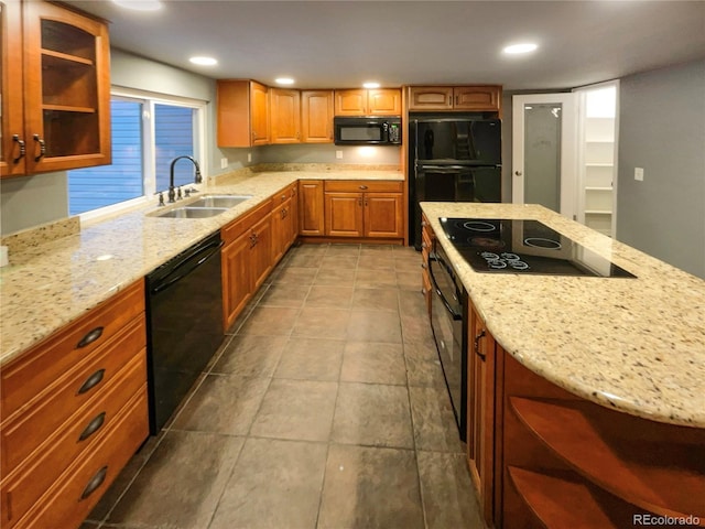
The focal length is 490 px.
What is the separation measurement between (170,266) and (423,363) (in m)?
1.57

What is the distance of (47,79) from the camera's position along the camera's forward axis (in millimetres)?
2092

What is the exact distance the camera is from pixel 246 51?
3.45 meters

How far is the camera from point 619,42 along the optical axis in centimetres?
325

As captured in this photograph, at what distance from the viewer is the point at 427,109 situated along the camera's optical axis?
5.69 meters

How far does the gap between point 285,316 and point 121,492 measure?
1.95 meters

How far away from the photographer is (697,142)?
13.4 feet

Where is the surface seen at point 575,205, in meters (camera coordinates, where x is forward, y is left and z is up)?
(5.91, -2.70, 0.71)

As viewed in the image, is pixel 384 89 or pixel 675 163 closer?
pixel 675 163

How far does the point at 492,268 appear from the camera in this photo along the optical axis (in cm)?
189

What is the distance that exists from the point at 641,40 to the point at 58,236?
371 centimetres

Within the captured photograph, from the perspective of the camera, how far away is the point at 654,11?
2.51m

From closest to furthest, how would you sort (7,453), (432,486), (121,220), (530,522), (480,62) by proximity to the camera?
(7,453), (530,522), (432,486), (121,220), (480,62)

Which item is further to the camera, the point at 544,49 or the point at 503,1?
the point at 544,49

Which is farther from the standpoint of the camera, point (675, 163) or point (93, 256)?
point (675, 163)

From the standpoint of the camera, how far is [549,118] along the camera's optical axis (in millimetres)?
6023

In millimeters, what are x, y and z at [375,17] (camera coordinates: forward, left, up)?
(2508, -116, 1270)

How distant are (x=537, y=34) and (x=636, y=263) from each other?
5.67ft

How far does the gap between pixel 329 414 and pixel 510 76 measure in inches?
155

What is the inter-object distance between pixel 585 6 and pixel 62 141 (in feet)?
8.36

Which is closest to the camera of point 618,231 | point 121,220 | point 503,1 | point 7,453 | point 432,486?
point 7,453

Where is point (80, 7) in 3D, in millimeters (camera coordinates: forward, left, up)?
(2232, 1241, 1176)

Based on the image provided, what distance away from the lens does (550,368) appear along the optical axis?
1.06 meters
